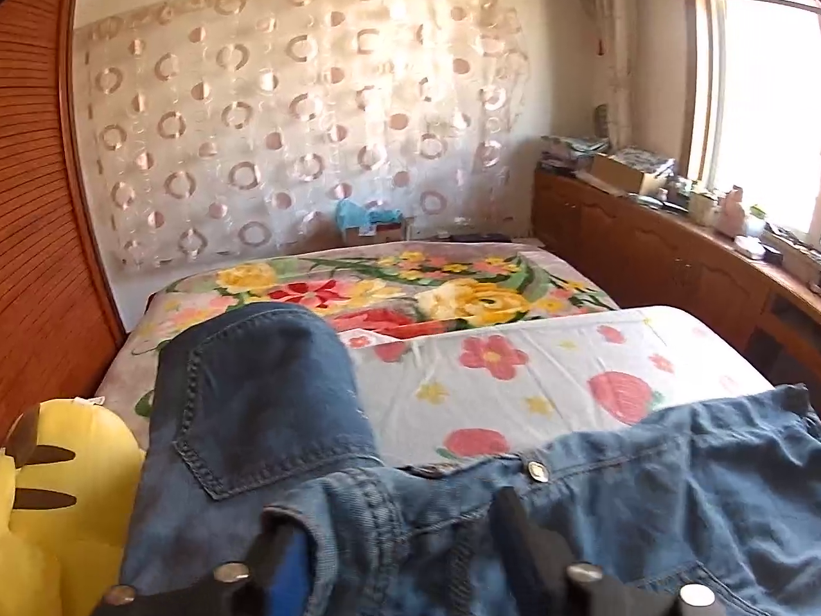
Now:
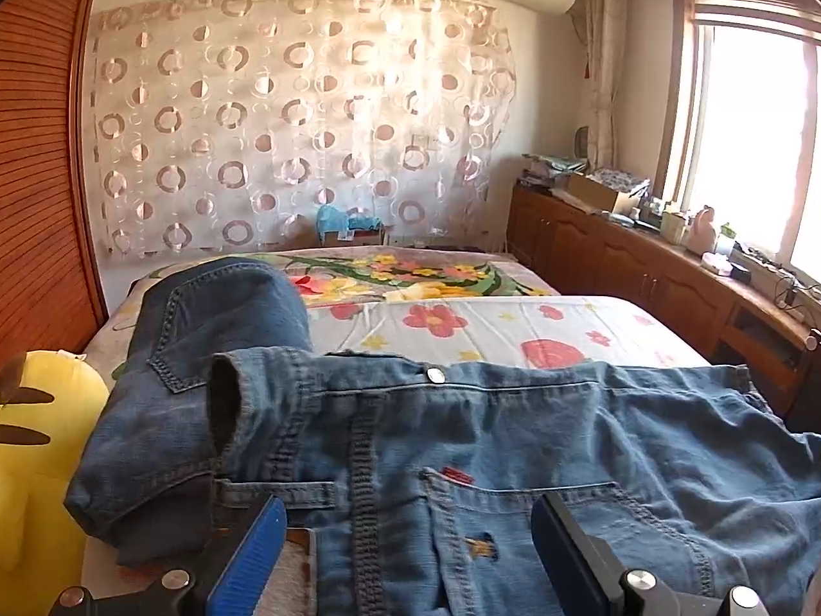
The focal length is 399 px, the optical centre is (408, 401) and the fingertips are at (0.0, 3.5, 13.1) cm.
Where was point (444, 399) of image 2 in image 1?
[548, 499]
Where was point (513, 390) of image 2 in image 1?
[616, 463]
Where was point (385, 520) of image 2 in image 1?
out of view
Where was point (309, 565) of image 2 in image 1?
out of view
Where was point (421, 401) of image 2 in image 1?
[524, 509]
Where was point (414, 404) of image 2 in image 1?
[516, 514]
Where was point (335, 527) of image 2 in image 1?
out of view
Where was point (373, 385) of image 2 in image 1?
[469, 507]
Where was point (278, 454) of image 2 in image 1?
[363, 611]
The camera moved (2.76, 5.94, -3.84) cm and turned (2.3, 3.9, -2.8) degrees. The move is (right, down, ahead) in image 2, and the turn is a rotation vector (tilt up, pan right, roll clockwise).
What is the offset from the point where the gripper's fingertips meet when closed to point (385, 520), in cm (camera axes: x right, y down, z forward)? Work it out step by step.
Same point in image 1: out of view, so can't triangulate
Estimated depth ≈ 16.6 cm
Right of the camera ≈ -1.0 cm
Down from the camera ≈ 5.1 cm
Offset = (right, down, depth) - fingertips = (-1.0, 5.1, 16.6) - (0.0, 3.5, 13.1) = (-1.0, 1.6, 3.5) cm
Would the fingertips close on that exact spot? no
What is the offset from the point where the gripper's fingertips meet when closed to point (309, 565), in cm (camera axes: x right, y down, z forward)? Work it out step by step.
Same point in image 1: out of view, so can't triangulate
Estimated depth ≈ 14.8 cm
Right of the camera ≈ -4.0 cm
Down from the camera ≈ 6.6 cm
Offset = (right, down, depth) - fingertips = (-4.0, 6.6, 14.8) - (0.0, 3.5, 13.1) = (-4.0, 3.1, 1.7) cm
Would the fingertips close on that exact spot? no
